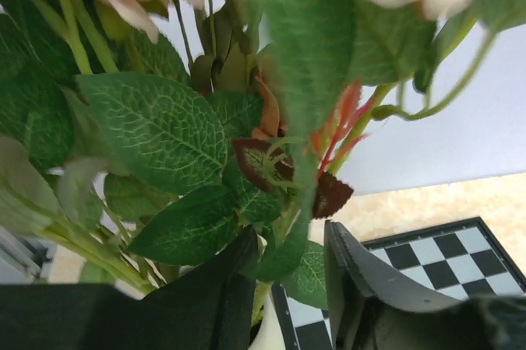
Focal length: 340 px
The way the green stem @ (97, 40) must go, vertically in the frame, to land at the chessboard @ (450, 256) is down.
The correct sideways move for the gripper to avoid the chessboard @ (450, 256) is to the left.
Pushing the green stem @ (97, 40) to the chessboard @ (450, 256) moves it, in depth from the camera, farther
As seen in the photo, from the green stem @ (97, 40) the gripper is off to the right.
